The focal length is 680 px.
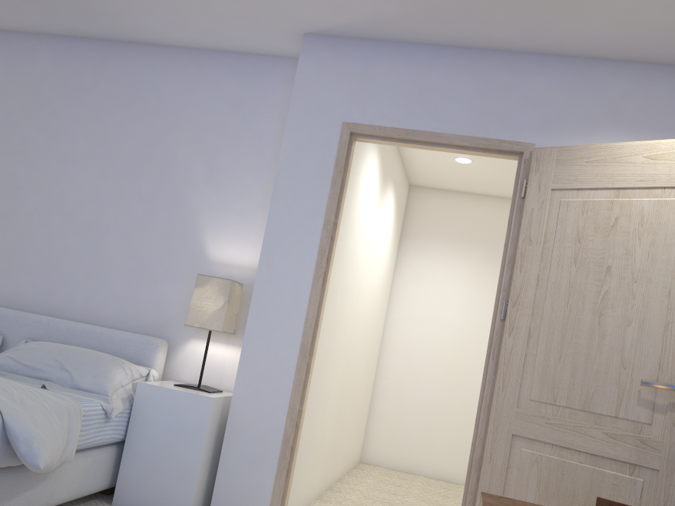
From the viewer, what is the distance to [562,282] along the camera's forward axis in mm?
2948

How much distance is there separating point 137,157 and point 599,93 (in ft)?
8.23

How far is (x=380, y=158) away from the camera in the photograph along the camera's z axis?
4.51 m

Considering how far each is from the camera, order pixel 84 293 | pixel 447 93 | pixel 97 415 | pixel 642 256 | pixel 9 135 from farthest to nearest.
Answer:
1. pixel 9 135
2. pixel 84 293
3. pixel 447 93
4. pixel 97 415
5. pixel 642 256

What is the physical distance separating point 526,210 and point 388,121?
81cm

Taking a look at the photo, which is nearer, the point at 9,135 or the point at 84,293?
the point at 84,293

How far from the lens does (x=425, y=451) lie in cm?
577

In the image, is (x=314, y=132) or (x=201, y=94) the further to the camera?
(x=201, y=94)

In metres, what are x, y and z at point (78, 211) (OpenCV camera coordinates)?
(-1.51, -0.24, 3.98)

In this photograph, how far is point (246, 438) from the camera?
3.26m

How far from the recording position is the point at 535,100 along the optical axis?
10.8 ft

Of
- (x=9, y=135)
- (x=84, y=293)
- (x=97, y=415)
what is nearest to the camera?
(x=97, y=415)

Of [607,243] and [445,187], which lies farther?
[445,187]

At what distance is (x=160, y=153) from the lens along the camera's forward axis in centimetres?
394

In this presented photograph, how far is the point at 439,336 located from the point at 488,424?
9.45ft

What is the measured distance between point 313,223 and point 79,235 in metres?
1.50

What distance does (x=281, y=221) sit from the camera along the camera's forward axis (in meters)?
3.42

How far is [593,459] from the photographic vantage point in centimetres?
270

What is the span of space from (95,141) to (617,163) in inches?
113

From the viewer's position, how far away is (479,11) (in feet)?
9.98

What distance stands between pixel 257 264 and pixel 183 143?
0.85 meters

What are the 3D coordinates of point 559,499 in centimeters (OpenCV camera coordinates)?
(91, 101, 274)

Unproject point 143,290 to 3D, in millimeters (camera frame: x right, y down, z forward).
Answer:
(-1096, 213, 3820)
